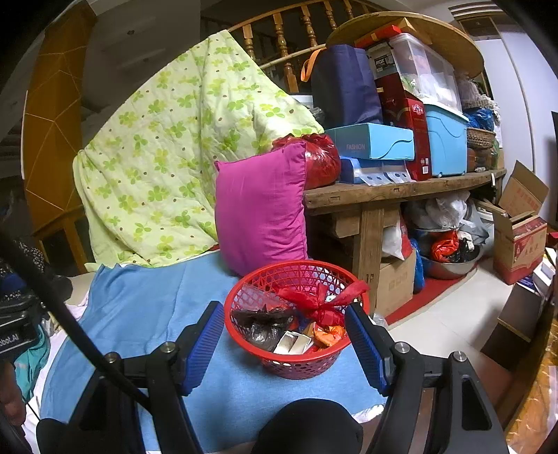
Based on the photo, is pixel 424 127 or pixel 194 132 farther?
pixel 194 132

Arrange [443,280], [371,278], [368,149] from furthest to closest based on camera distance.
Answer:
1. [443,280]
2. [371,278]
3. [368,149]

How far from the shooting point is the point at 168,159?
1.066 m

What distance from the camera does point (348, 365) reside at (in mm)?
329

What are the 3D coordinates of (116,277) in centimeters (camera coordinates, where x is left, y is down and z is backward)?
(70.5, 19.9, -71.3)

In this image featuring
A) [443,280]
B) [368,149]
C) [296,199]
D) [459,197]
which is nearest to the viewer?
[296,199]

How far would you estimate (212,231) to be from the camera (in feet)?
3.499

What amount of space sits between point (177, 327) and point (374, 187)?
0.652 m

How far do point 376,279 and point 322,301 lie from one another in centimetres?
45.3

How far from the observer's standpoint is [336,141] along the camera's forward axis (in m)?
0.687

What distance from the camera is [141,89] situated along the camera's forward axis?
932 millimetres

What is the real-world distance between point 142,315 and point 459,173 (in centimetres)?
149.9

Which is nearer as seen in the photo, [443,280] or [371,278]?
[371,278]

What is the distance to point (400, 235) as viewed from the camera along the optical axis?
754 mm

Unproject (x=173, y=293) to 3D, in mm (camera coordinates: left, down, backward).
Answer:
(356, 216, -635)

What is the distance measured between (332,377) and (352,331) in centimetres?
30.3

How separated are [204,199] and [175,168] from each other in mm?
260

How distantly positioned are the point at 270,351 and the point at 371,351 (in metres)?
0.243

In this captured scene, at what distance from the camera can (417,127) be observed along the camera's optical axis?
0.586 m

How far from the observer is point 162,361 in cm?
6.3

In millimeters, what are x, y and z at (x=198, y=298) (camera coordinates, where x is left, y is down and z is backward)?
(236, 206, -573)

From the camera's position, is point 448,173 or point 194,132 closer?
point 448,173

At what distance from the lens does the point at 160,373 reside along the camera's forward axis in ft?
0.185
